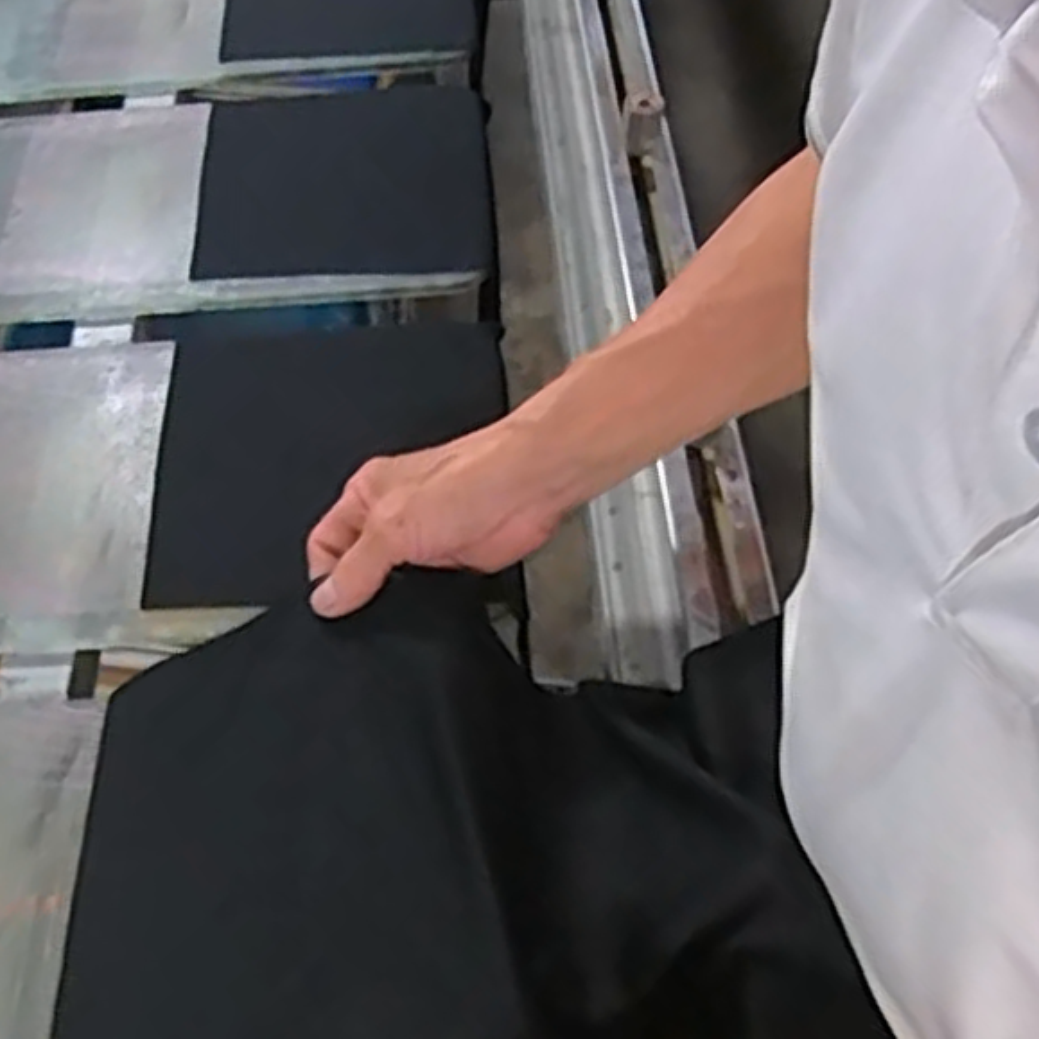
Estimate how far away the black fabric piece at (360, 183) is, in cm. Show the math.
Edge pixels: (199, 185), (490, 179)
Actual size: about 19.5 cm
Size in the image = sqrt((490 - 199)^2 + (185 - 179)^2) = 291 px
Focal length: about 1110 px
Distance from the camera = focal length * actual size / size in the image = 1110 * 19.5 / 291 = 74.4 cm
